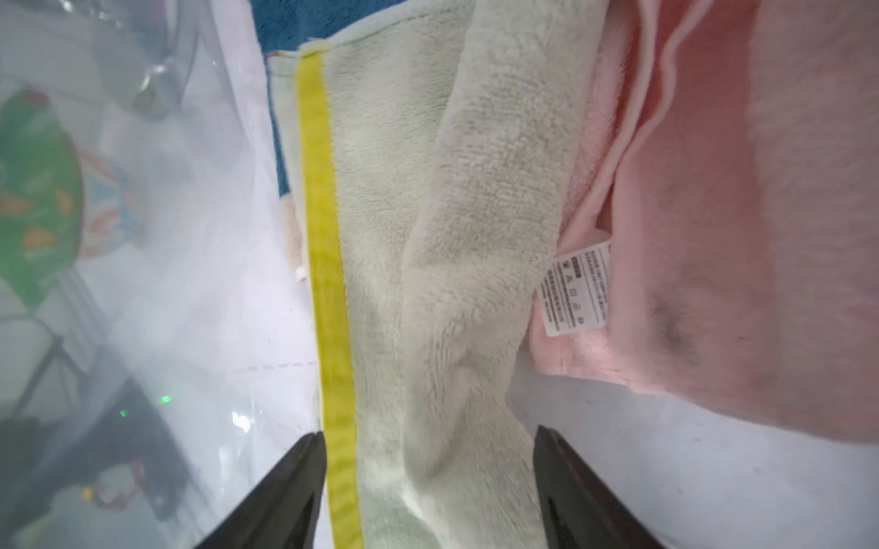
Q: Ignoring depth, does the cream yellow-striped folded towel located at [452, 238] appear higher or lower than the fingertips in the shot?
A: Higher.
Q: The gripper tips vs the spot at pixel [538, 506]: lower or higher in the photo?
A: Higher.
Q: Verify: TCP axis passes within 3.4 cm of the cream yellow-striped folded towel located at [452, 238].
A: Nope.
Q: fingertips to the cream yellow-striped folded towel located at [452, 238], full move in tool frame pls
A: Right by 0.7 cm; up by 4.7 cm; forward by 4.8 cm.
